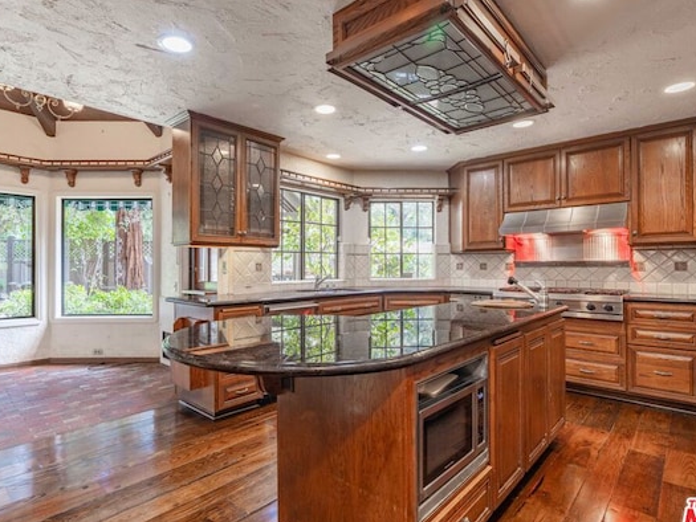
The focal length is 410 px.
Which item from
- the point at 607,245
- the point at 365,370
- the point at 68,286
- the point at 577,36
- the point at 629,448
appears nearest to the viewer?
the point at 365,370

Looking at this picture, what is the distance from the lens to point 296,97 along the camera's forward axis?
300cm

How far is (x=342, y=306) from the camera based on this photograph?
13.8 ft

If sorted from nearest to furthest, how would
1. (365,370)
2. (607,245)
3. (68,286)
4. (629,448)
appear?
(365,370), (629,448), (607,245), (68,286)

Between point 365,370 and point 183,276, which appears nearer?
point 365,370

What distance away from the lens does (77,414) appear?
10.3 ft

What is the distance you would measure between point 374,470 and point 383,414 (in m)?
0.21

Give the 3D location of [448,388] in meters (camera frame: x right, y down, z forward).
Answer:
(0.38, 0.49, 1.59)

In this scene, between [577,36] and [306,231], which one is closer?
[577,36]

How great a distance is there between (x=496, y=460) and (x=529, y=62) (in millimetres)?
2047

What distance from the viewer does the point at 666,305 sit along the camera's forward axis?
11.4 feet

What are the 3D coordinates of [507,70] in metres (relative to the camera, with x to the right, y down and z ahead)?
(0.73, -0.87, 1.93)

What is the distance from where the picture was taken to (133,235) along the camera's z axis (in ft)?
16.6

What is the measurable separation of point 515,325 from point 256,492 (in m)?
1.56

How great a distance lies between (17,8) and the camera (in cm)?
184

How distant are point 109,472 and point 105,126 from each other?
435 cm

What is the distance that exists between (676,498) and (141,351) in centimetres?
504

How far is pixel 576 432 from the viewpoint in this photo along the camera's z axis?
9.77ft

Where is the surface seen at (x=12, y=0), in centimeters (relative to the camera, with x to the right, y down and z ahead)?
(-155, -120, 178)

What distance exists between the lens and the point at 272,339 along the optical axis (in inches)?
60.5

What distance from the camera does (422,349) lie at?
4.57 ft

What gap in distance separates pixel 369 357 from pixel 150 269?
181 inches

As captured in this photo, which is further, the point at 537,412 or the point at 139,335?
the point at 139,335
